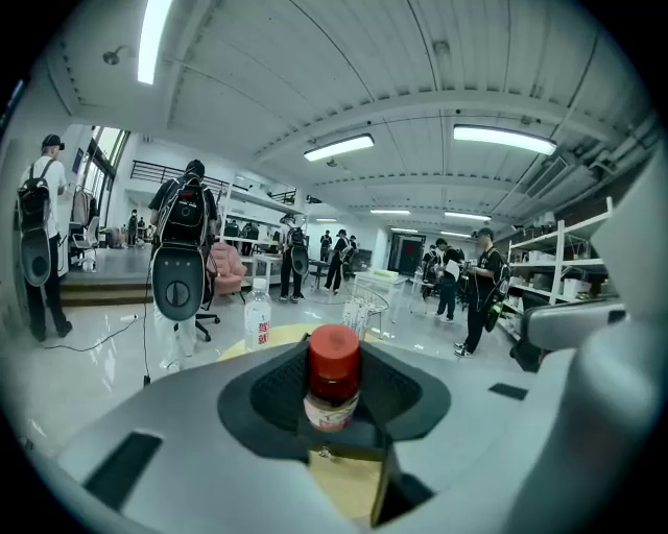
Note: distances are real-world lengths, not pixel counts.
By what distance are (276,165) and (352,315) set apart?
12.979ft

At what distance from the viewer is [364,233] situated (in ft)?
15.666

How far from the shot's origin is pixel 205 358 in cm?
101.6

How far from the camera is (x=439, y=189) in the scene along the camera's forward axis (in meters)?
3.064

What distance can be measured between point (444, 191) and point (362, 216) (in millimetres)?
2414

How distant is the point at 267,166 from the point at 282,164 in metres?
0.339

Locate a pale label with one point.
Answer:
[330, 414]

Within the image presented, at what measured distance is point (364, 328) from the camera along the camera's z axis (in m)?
0.560

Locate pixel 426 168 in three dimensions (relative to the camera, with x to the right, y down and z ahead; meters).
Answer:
(1.758, -1.894, 2.468)

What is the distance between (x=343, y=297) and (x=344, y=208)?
2.944 m

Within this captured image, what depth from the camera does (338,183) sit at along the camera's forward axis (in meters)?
3.841

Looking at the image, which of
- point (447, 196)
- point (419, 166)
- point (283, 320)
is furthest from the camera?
point (447, 196)

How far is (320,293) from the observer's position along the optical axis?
11.754 feet

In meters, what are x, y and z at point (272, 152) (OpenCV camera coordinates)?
(-1.120, -2.110, 2.417)

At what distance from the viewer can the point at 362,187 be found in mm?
3603

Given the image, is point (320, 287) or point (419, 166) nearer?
point (419, 166)

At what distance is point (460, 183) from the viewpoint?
7.805ft

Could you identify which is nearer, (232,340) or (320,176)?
(232,340)
